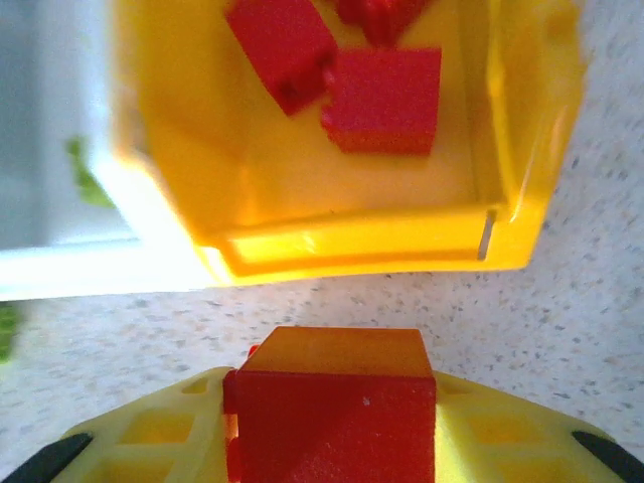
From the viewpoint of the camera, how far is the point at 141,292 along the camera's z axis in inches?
7.76

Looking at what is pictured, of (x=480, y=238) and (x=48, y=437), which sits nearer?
(x=480, y=238)

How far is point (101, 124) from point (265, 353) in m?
0.08

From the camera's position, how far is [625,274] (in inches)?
6.03

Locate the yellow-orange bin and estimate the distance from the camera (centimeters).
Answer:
[352, 247], 13.9 centimeters

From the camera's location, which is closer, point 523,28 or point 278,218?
point 523,28

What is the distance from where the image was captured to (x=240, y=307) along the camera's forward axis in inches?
7.32

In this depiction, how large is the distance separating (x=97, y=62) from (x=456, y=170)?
0.13 meters

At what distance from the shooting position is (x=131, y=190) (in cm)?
12.2

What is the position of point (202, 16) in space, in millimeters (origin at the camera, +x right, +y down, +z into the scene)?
(-46, -88, 150)

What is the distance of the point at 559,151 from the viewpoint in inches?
4.05

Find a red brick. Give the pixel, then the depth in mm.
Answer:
(331,413), 76 mm

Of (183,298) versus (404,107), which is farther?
(183,298)

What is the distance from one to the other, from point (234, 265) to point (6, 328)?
151 millimetres

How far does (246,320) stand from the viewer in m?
0.18

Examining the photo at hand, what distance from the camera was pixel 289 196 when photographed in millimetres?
179

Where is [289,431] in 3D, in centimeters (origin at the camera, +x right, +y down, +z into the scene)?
(-0.7, 3.7, 7.8)

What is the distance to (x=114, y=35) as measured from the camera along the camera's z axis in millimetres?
113

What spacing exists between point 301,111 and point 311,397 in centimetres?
13.8
